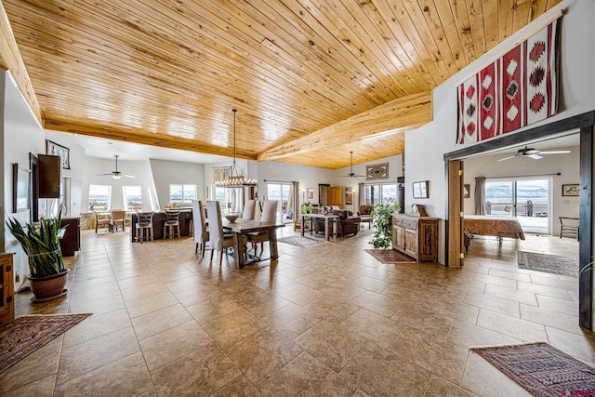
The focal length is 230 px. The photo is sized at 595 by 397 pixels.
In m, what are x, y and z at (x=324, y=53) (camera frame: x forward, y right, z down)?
(3.00, 0.36, -1.93)

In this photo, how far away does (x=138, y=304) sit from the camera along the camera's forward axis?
8.68 ft

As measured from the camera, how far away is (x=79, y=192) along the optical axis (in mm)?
7344

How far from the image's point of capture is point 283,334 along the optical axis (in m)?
2.07

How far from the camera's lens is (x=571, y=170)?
6.57 meters

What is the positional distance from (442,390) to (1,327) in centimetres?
383

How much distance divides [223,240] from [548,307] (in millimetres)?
4586

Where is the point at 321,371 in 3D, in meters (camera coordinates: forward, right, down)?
(1.63, 0.17, 1.25)

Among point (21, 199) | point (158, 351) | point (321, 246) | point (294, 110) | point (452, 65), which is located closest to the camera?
point (158, 351)

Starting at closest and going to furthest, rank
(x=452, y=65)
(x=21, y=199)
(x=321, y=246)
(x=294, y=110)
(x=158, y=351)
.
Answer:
(x=158, y=351) < (x=21, y=199) < (x=452, y=65) < (x=294, y=110) < (x=321, y=246)

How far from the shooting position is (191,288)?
3100 mm

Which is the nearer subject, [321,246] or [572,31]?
[572,31]

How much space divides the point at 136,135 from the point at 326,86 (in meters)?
5.26

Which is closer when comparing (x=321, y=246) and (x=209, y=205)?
(x=209, y=205)

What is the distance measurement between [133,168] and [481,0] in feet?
39.9

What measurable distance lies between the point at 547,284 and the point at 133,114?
25.2 feet

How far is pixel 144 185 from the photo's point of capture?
10312 mm

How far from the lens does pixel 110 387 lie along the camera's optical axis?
1.48 m

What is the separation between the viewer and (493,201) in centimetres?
821

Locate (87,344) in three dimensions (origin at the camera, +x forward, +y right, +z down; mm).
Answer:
(1924, -1788, 1245)

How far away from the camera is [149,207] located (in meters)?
10.3

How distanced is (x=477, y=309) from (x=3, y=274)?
492 centimetres

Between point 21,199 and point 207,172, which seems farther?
point 207,172
